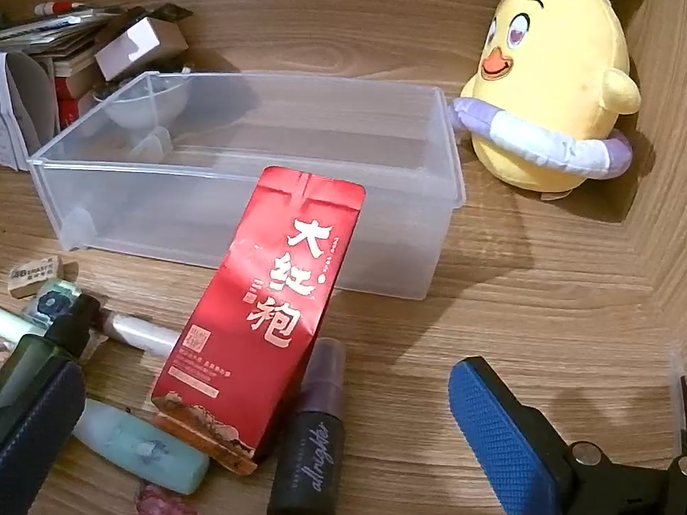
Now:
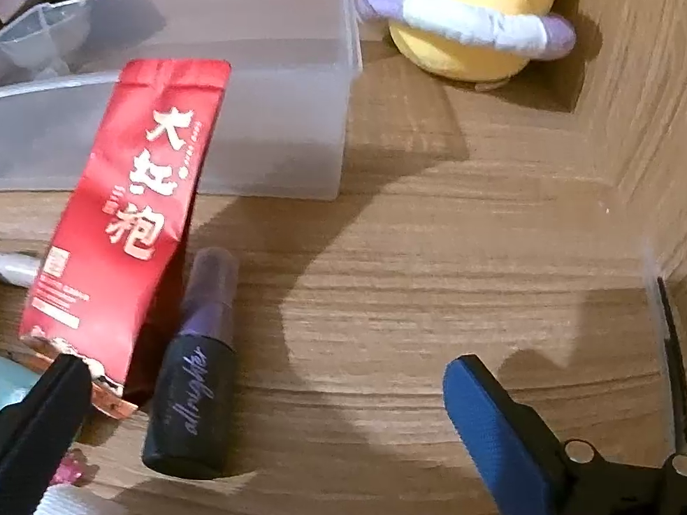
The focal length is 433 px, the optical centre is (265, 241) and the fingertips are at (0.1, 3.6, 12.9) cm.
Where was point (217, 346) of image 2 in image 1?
[334, 421]
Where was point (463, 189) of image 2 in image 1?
[527, 296]
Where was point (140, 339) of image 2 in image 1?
[274, 413]
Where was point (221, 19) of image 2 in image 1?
[320, 113]
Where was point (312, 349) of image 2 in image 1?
[401, 427]
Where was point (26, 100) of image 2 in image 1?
[153, 178]
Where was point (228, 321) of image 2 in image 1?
[339, 401]
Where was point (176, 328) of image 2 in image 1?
[298, 405]
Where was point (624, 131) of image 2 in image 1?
[665, 245]
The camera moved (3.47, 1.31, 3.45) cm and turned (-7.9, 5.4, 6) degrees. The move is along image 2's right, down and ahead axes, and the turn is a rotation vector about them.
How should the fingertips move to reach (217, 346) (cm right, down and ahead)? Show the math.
In image 1: (334, 421)
Lens distortion: too large to triangulate
Depth by eye ≈ 14.2 cm
Right of the camera = (x - centre x) × depth / focal length = (217 - 265) × 14.2 / 433 = -1.6 cm
Down from the camera = (y - centre y) × depth / focal length = (346 - 241) × 14.2 / 433 = 3.4 cm
From the fingertips = (right, down, depth) - fingertips = (-1.6, 3.4, 14.2) - (0.1, 3.6, 12.9) = (-1.7, -0.2, 1.3) cm
Is that point where the fingertips would close? maybe
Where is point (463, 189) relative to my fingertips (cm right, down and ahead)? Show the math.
In image 1: (527, 296)
Lens distortion: too large to triangulate
Depth by eye ≈ 21.5 cm
Right of the camera ≈ 10.7 cm
Down from the camera ≈ -2.8 cm
From the fingertips = (right, down, depth) - fingertips = (10.7, -2.8, 21.5) - (0.1, 3.6, 12.9) = (10.6, -6.4, 8.6) cm
Is that point where the fingertips would close? no
